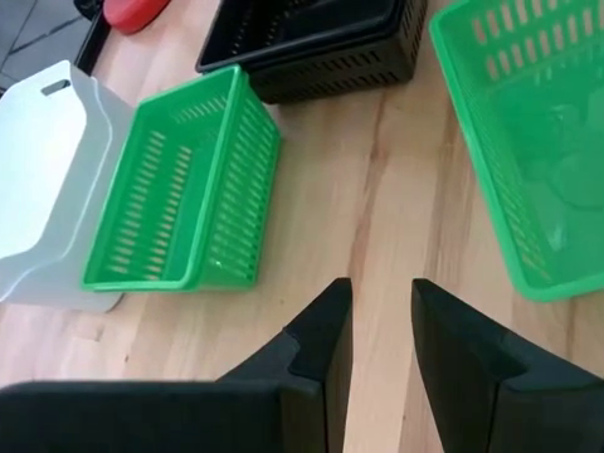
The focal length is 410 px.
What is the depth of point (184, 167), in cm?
34.8
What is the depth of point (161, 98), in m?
0.314
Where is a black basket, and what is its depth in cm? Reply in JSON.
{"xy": [325, 48], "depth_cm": 25.7}
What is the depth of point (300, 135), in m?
0.317
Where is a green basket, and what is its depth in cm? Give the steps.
Location: (183, 220)
Endpoints: (117, 170), (269, 196)
Size in pixels = √((269 - 117)² + (196 - 170)²) = 154 px
Real size ≈ 12.0 cm
Depth = focal length · real size / size in pixels = 410 · 12.0 / 154 = 31.9 cm
